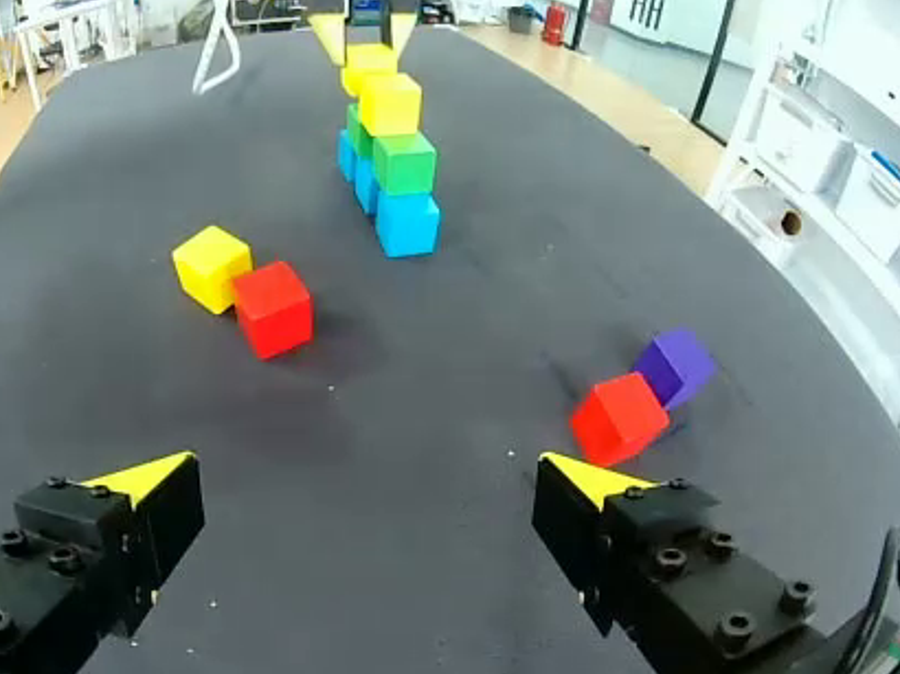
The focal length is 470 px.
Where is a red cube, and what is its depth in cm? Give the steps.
Pixel: (271, 297)
Edge pixels: (258, 271), (290, 348)
Apparent span = √((290 − 258)² + (348 − 271)²) = 83 px
True span ≈ 4.0 cm
Depth = focal length × true span / apparent span = 470 × 4.0 / 83 = 22.7 cm
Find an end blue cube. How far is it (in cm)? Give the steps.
Pixel: (407, 220)
Edge pixels: (376, 228), (437, 224)
Apparent span = √((437 − 376)² + (228 − 224)²) = 61 px
True span ≈ 3.6 cm
Depth = focal length × true span / apparent span = 470 × 3.6 / 61 = 27.7 cm
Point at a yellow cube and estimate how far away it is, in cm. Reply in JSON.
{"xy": [387, 95], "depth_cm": 24.9}
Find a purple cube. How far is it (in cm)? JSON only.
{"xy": [675, 363], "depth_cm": 19.6}
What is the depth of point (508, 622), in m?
0.136
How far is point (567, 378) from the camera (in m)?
0.219
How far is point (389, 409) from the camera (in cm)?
20.2
